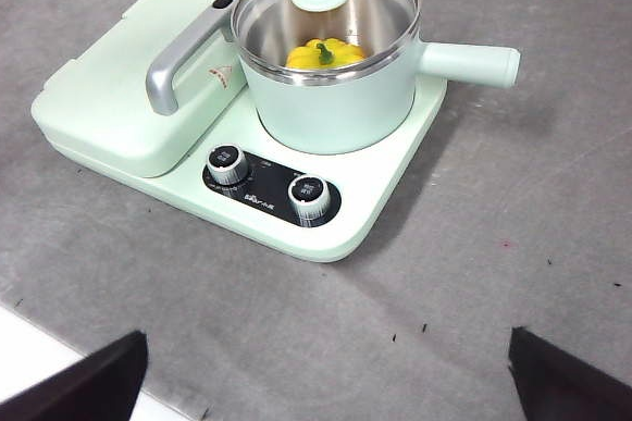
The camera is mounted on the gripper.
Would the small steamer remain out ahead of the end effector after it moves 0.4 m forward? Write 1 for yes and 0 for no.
0
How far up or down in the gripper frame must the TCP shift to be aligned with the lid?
0.098 m up
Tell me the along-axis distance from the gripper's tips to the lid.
around 0.318 m
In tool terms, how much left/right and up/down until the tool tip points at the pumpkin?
0.006 m left, 0.056 m up
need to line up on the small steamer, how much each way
0.006 m right, 0.028 m up
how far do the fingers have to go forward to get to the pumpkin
around 0.352 m
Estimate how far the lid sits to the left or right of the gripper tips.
0.003 m left
